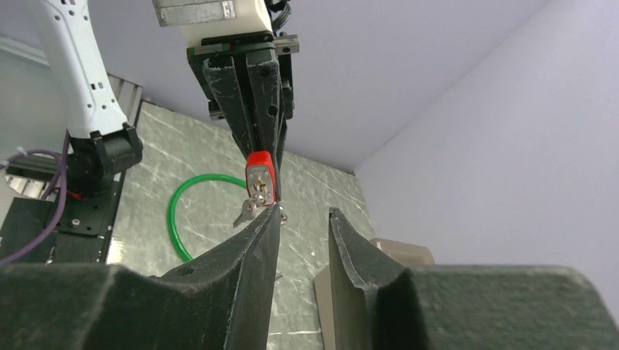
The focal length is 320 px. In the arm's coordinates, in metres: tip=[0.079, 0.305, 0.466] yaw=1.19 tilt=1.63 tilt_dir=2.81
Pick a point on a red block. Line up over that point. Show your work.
Red block: at (261, 175)
Going straight down, the gripper lands: below the picture
Gap right in the picture ≈ -0.003 m
Gap up in the picture ≈ 0.062 m
Picture right, in the arm's axes = (cos(yaw), sin(yaw)) = (cos(1.19), sin(1.19)) = (0.372, 0.928)
Picture up, in the arm's axes = (-sin(yaw), cos(yaw)) = (-0.928, 0.372)
Move = gap right × picture right + gap up × picture up = -0.003 × (0.372, 0.928) + 0.062 × (-0.928, 0.372) = (-0.059, 0.020) m
Target = tip + move = (0.079, 0.305) + (-0.059, 0.020) = (0.020, 0.325) m
Length of the move = √((-0.059)² + 0.020²) = 0.062 m
Lined up to begin with (within 0.02 m)? 0.062 ≥ 0.02, so no
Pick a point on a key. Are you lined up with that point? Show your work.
Key: at (247, 210)
Going straight down, the gripper lands: below the picture
Gap right in the picture ≈ -0.003 m
Gap up in the picture ≈ 0.043 m
Picture right, in the arm's axes = (cos(yaw), sin(yaw)) = (cos(1.19), sin(1.19)) = (0.372, 0.928)
Picture up, in the arm's axes = (-sin(yaw), cos(yaw)) = (-0.928, 0.372)
Move = gap right × picture right + gap up × picture up = -0.003 × (0.372, 0.928) + 0.043 × (-0.928, 0.372) = (-0.041, 0.013) m
Target = tip + move = (0.079, 0.305) + (-0.041, 0.013) = (0.038, 0.318) m
Length of the move = √((-0.041)² + 0.013²) = 0.043 m
Lined up (within 0.02 m)? 0.043 ≥ 0.02, so no
